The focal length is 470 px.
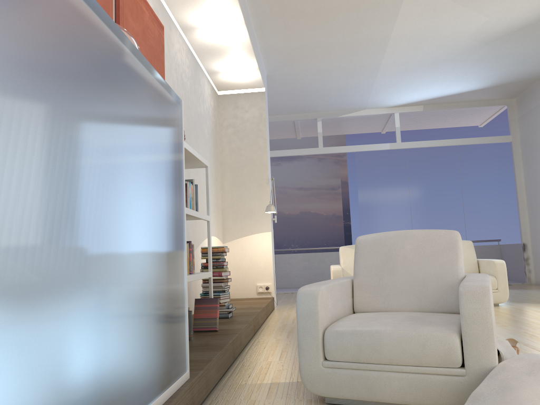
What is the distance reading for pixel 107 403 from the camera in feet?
4.60

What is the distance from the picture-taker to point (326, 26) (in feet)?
19.3

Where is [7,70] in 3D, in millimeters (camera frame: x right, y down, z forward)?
(-570, -286, 1014)

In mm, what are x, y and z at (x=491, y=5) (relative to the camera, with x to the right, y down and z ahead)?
(2629, -2341, 5557)

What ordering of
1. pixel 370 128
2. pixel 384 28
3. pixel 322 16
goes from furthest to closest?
pixel 370 128
pixel 384 28
pixel 322 16

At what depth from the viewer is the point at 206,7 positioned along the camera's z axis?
4.67m

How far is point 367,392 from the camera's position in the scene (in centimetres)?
220

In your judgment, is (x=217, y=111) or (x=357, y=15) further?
(x=217, y=111)

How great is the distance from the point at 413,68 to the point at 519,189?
3486mm

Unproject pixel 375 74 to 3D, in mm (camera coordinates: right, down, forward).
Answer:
(1710, -2068, 7561)

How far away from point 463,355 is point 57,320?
1685 mm

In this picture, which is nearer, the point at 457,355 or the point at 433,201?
the point at 457,355

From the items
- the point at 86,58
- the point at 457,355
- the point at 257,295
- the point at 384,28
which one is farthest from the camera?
the point at 257,295

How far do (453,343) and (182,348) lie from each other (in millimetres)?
1225

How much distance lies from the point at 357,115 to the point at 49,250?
8.77 meters

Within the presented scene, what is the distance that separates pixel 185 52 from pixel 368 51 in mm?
2800

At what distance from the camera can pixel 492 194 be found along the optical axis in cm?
900

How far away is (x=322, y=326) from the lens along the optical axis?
92.4 inches

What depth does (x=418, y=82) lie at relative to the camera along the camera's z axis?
7.98 meters

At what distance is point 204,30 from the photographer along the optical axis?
5.16m

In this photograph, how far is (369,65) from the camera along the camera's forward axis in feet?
23.5

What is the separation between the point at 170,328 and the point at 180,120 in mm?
1019

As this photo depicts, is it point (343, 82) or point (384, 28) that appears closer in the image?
point (384, 28)
